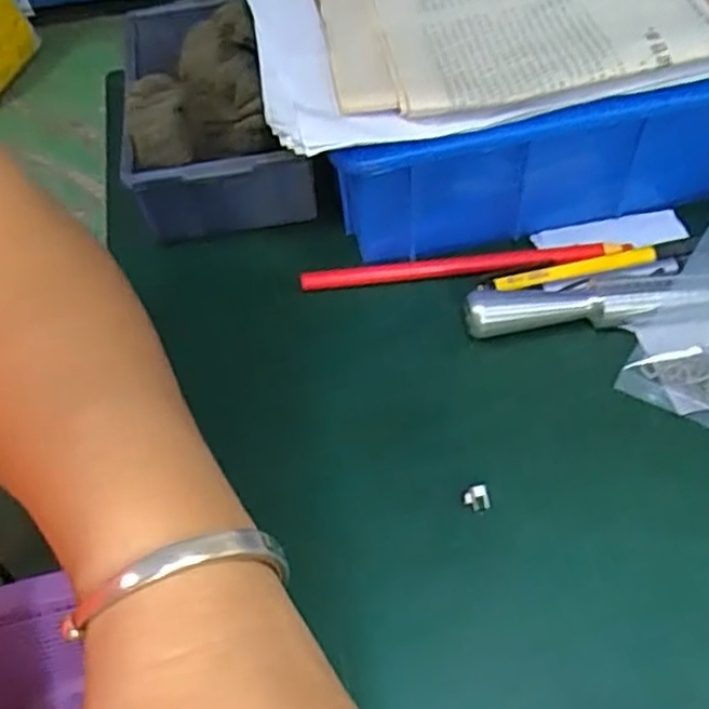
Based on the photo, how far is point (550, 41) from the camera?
0.320m

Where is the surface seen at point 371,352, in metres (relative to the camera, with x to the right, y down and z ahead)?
(0.008, -0.001, 0.364)

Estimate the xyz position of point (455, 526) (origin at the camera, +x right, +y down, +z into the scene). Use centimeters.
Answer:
(4.2, 7.2, 31.0)

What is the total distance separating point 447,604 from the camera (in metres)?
0.297

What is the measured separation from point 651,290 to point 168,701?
284 millimetres

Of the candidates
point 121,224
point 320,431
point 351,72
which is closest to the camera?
point 351,72

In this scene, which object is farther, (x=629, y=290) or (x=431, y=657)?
(x=629, y=290)

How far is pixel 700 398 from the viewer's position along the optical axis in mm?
329

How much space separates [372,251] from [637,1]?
0.524ft

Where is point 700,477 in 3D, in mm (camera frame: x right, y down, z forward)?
(148, 52, 317)

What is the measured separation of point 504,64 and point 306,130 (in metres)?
0.092

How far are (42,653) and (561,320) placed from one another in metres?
0.304

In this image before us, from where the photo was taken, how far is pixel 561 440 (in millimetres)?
329

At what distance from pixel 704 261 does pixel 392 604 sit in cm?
21.1

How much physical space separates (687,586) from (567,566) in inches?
1.84

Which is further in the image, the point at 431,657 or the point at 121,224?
the point at 121,224

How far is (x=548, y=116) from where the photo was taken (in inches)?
12.33

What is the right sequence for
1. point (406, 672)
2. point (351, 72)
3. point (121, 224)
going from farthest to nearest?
point (121, 224) > point (351, 72) > point (406, 672)

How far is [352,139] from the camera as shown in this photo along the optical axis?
0.307m

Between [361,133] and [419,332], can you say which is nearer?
[361,133]

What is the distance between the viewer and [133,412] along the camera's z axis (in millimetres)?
192

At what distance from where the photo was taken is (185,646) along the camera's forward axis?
0.151 meters

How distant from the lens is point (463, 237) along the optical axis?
1.237 feet
